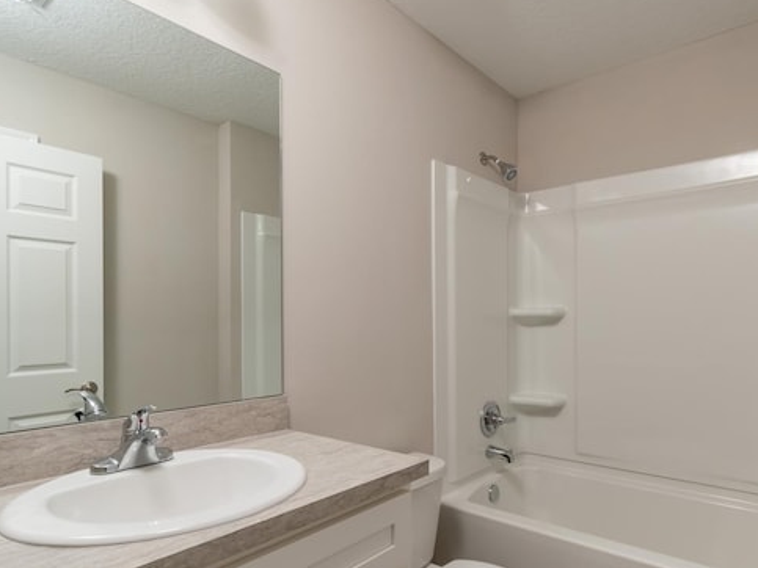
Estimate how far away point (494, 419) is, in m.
2.223
